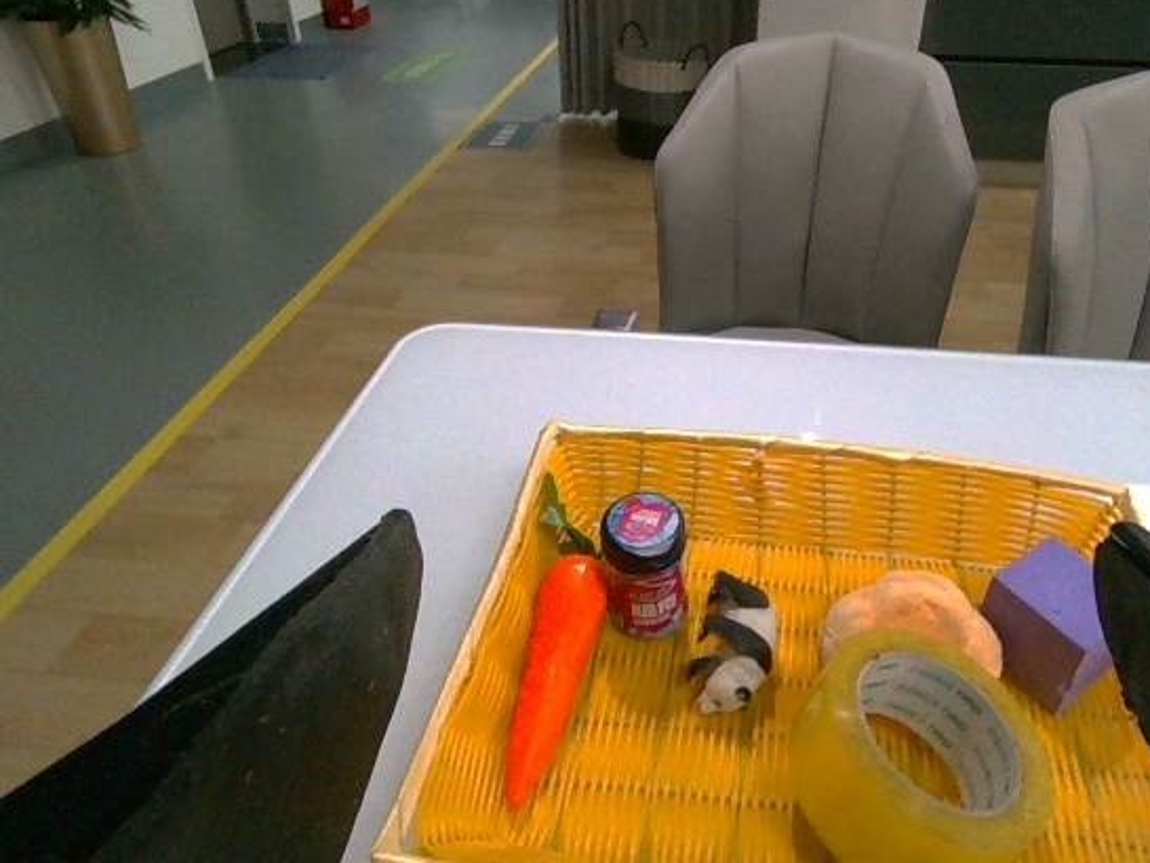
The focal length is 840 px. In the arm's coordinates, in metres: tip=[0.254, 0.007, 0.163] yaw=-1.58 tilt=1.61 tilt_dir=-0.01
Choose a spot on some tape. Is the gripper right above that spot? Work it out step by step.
Tape: pixel (843, 807)
Going straight down, the gripper lands: below the picture
Offset right in the picture ≈ 0.074 m
Offset up in the picture ≈ 0.147 m
Picture right, in the arm's axes = (cos(yaw), sin(yaw)) = (cos(-1.58), sin(-1.58)) = (-0.009, -1.000)
Picture up, in the arm's axes = (-sin(yaw), cos(yaw)) = (1.000, -0.009)
Move = offset right × picture right + offset up × picture up = 0.074 × (-0.009, -1.000) + 0.147 × (1.000, -0.009) = (0.146, -0.075) m
Target = tip + move = (0.254, 0.007) + (0.146, -0.075) = (0.400, -0.068) m
Length of the move = √(0.146² + (-0.075)²) = 0.164 m
Lined up (within 0.02 m)? 0.164 ≥ 0.02, so no
